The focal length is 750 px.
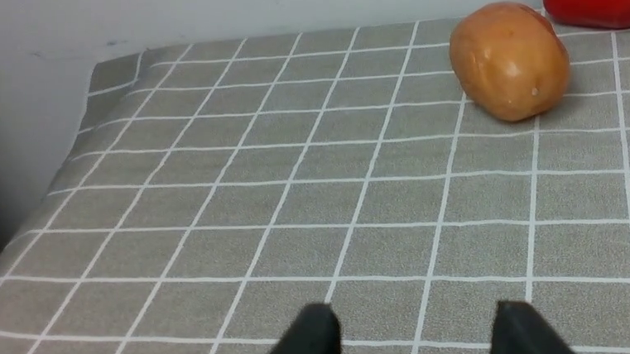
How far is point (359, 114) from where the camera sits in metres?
0.48

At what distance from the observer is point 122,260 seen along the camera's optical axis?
0.41 metres

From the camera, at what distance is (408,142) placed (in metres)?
0.44

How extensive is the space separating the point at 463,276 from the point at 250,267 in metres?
0.11

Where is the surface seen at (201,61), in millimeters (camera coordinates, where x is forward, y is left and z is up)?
(597, 88, 90)

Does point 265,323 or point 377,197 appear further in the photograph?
point 377,197

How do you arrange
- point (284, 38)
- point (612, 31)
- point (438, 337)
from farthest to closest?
point (284, 38) → point (612, 31) → point (438, 337)

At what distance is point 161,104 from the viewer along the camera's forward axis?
21.73 inches

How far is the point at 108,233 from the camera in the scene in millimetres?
437

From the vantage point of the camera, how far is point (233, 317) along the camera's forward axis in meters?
0.36

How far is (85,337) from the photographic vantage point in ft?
1.23

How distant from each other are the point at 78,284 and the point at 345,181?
0.15 meters

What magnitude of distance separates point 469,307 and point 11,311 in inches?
9.24

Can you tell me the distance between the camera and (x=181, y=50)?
62.4 centimetres

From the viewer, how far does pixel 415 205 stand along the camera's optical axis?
0.39m

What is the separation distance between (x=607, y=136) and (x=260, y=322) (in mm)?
210

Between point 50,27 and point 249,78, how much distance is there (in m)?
0.21

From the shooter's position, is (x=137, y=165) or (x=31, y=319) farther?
(x=137, y=165)

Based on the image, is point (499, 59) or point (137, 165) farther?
point (137, 165)

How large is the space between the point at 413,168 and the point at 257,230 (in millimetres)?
93

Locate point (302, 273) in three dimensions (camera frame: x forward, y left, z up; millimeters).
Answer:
(370, 6, -47)

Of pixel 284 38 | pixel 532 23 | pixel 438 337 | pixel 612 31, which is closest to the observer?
pixel 438 337

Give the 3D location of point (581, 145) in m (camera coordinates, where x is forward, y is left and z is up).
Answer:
(0.394, -0.145, 0.017)
